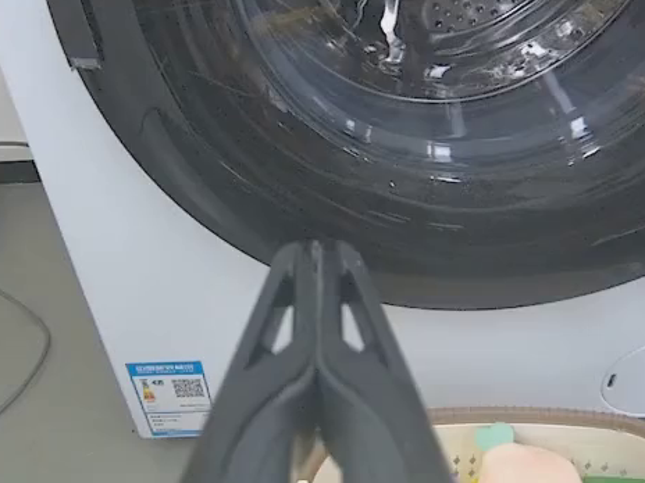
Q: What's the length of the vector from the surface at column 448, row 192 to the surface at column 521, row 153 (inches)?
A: That's roughly 2.4 in.
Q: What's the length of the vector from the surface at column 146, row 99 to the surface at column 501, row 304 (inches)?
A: That's roughly 11.0 in.
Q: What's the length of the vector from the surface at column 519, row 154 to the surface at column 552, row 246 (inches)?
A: That's roughly 2.7 in.
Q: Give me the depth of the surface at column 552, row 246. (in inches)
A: Roughly 18.1 in.
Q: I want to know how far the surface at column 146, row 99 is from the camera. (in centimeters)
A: About 40.7 cm.
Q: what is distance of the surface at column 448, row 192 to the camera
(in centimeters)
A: Its depth is about 45.8 cm.
